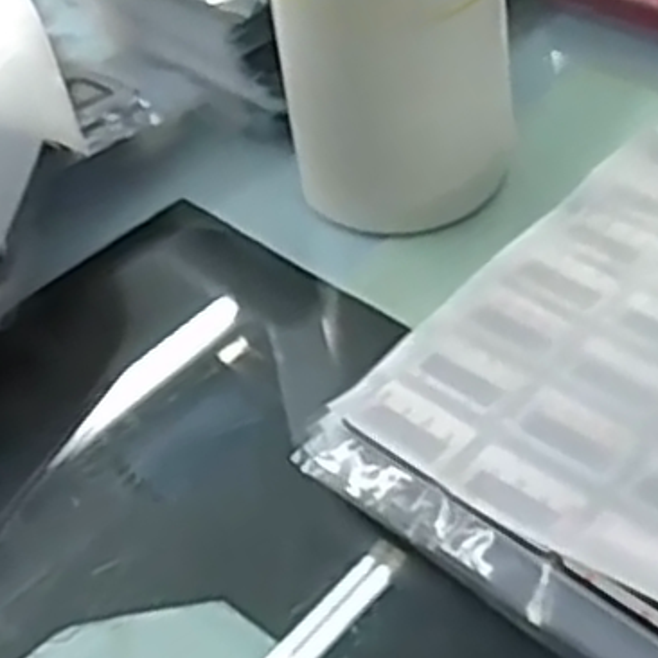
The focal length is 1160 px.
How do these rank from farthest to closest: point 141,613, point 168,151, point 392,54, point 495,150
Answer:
1. point 168,151
2. point 495,150
3. point 392,54
4. point 141,613

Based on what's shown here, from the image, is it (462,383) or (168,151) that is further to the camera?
(168,151)

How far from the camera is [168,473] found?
588 millimetres

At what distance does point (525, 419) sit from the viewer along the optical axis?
535 mm

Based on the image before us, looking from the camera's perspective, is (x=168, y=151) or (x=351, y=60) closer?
(x=351, y=60)

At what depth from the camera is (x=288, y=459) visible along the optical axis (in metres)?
0.57

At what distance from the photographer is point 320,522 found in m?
0.55

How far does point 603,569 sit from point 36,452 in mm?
383

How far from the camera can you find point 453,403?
1.796 ft

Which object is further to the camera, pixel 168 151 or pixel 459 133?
pixel 168 151

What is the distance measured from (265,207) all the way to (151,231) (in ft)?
0.28

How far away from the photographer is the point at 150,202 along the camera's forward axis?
2.465ft

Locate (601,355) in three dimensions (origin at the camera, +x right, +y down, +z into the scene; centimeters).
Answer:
(13.1, 1.2, 55.6)

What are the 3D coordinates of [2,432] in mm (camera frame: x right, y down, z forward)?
(-193, 60, 699)

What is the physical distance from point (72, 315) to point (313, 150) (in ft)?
0.63

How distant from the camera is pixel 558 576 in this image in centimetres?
48.3

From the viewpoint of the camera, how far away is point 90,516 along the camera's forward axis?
1.896 ft

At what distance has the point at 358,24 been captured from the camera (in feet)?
2.04

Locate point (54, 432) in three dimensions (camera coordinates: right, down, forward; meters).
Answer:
(-0.171, 0.064, 0.738)

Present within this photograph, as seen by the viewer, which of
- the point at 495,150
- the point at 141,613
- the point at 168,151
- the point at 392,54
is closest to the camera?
the point at 141,613

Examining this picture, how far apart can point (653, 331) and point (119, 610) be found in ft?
0.93

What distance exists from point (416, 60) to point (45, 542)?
0.32 m

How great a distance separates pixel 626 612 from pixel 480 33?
33.0cm
